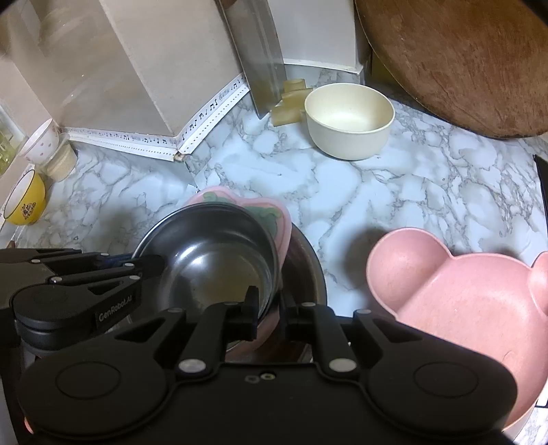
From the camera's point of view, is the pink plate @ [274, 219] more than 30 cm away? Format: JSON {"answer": false}
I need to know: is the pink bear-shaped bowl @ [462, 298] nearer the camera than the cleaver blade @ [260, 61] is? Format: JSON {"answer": true}
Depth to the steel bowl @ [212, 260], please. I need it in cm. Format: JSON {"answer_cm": 19.5}
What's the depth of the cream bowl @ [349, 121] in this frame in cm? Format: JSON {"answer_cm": 33.0}
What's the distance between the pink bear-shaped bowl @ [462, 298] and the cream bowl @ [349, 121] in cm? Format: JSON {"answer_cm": 27.5}
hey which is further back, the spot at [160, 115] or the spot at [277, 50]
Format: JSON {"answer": "spot at [277, 50]"}
